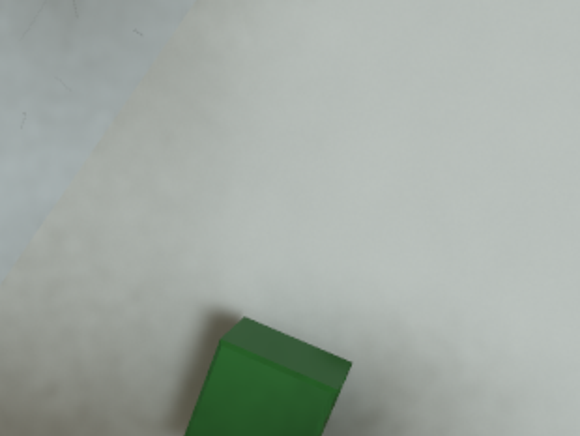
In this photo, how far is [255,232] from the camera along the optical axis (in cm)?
23.2

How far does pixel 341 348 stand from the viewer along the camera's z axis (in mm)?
231

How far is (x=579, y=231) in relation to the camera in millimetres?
218

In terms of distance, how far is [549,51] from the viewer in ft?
0.704

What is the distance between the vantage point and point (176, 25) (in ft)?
0.754

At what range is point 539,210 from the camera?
8.61 inches

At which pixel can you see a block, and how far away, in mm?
[261, 414], 212 mm
